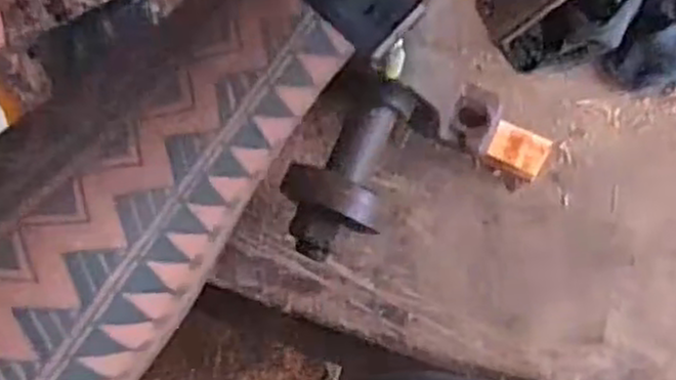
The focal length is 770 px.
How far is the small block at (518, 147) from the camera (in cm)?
56.2
